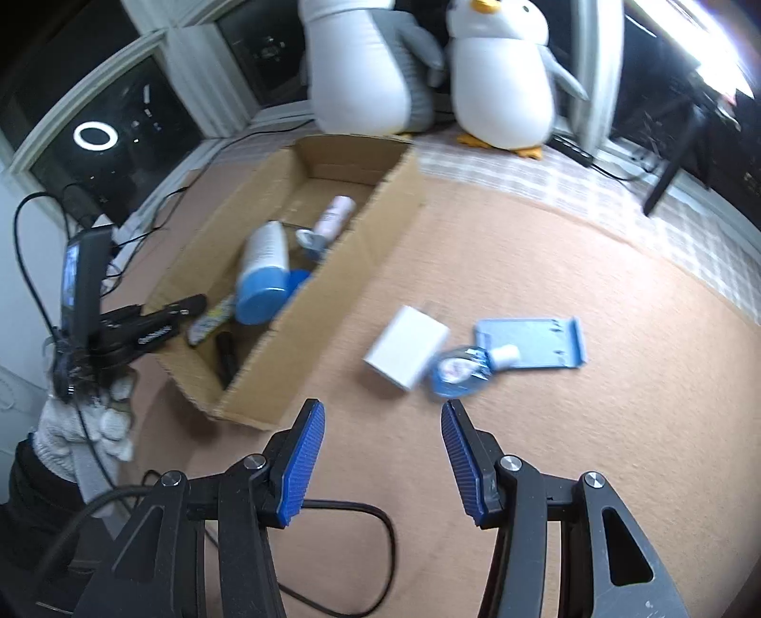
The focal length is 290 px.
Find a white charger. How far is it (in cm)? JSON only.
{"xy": [413, 337], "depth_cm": 18.7}
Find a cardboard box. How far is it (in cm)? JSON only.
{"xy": [291, 187], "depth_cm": 30.8}
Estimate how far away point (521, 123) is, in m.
0.230
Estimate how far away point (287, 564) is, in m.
0.157
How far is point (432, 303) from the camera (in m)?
0.219
